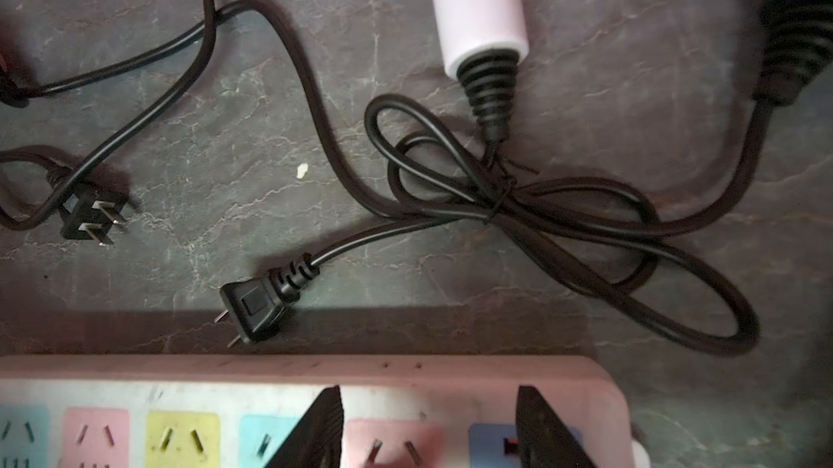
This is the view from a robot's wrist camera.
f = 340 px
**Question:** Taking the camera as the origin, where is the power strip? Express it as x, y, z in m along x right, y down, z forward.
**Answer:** (-0.129, 0.083, 0.134)

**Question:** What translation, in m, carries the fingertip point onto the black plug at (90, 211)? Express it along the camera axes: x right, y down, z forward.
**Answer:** (-0.172, -0.054, 0.075)

